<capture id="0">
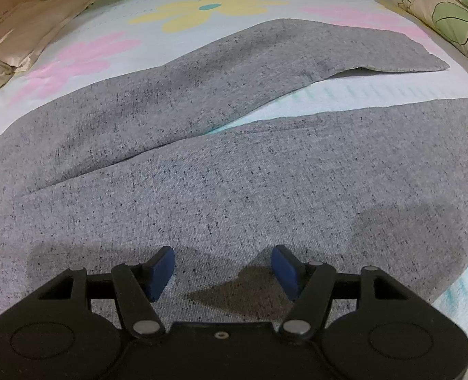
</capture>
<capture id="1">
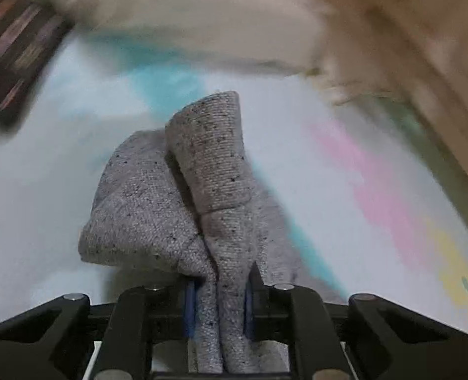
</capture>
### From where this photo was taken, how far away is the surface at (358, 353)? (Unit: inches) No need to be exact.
approximately 3 inches

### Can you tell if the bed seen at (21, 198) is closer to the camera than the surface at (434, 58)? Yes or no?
yes

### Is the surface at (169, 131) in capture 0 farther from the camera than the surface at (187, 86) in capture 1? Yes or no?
no

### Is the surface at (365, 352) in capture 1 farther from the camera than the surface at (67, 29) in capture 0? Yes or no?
no

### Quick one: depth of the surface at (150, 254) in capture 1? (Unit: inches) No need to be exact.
approximately 5 inches

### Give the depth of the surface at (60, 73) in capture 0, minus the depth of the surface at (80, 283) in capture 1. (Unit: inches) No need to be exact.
7 inches

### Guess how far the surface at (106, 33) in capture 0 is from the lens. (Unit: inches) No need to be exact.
approximately 17 inches

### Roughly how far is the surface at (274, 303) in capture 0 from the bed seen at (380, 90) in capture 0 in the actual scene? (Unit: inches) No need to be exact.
approximately 10 inches

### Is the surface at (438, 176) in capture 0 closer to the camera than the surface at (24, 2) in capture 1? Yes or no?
yes

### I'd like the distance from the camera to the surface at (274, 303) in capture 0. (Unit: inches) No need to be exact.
approximately 5 inches

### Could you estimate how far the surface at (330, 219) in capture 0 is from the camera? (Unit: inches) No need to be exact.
approximately 6 inches

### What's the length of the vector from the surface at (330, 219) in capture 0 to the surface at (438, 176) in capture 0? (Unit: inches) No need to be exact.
approximately 5 inches

